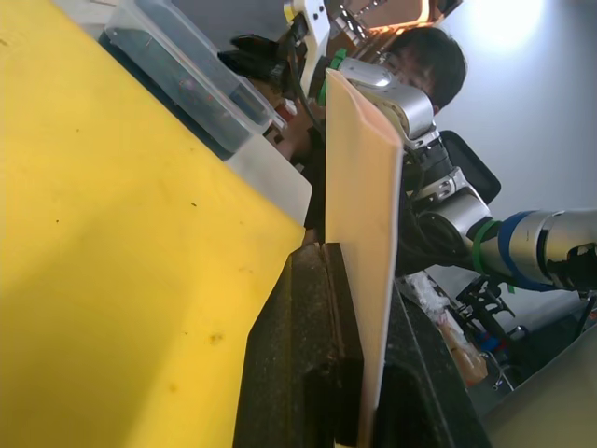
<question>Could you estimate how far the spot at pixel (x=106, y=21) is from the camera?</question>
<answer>44.3 cm</answer>
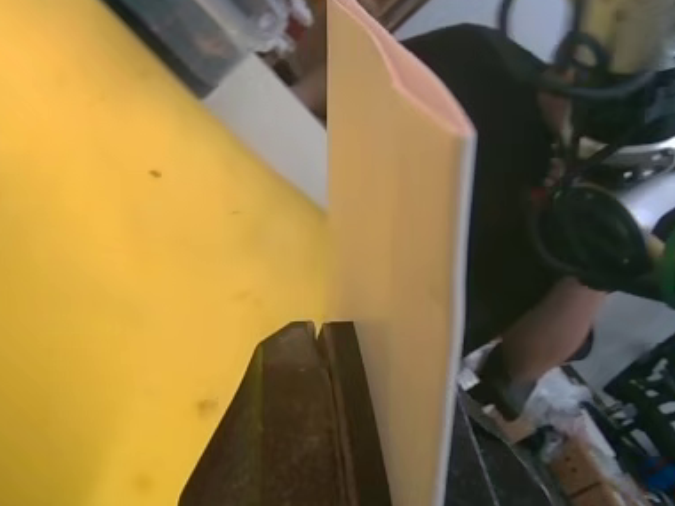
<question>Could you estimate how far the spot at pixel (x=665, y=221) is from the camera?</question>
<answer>39.1 cm</answer>
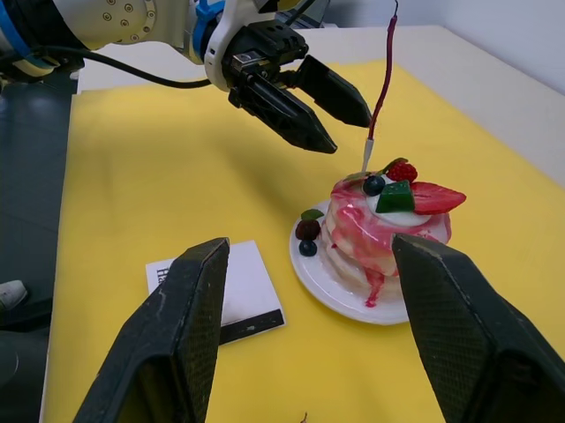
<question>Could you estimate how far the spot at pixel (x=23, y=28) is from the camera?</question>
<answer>24.9 cm</answer>
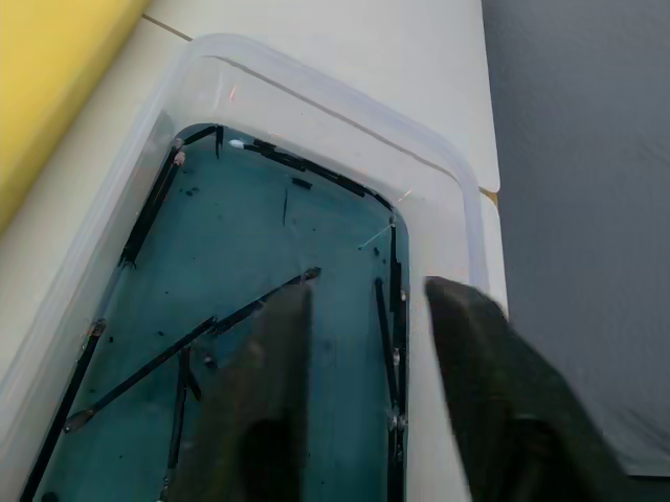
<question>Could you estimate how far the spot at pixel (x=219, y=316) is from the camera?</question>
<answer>16.0 cm</answer>
